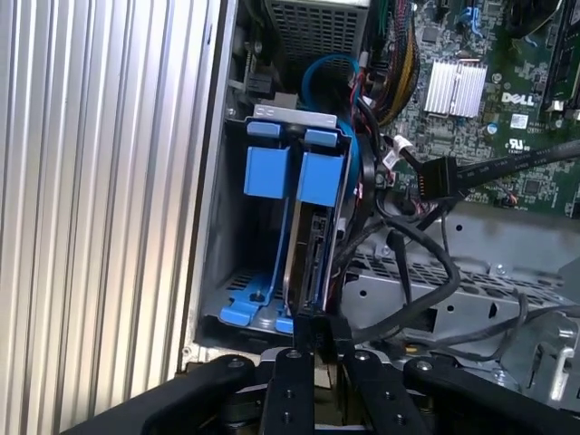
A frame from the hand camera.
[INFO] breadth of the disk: 2.2 centimeters.
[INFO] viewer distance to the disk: 19.8 centimeters.
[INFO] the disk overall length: 5.8 centimeters.
